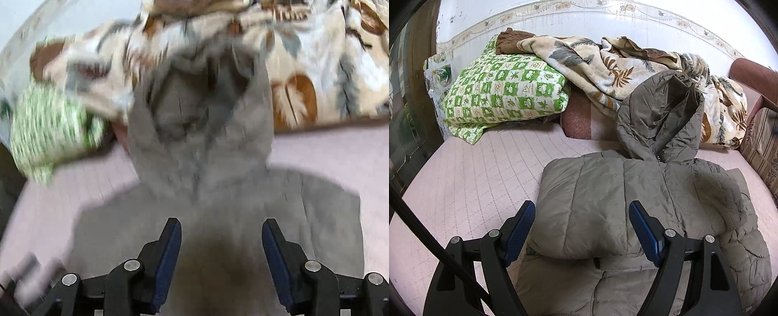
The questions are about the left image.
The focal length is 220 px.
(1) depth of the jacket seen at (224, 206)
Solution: 13.5 in
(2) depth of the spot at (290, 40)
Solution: 14.1 in
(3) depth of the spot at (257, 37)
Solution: 15.1 in
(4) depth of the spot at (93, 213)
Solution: 15.4 in
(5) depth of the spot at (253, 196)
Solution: 13.1 in
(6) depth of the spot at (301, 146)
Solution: 16.2 in
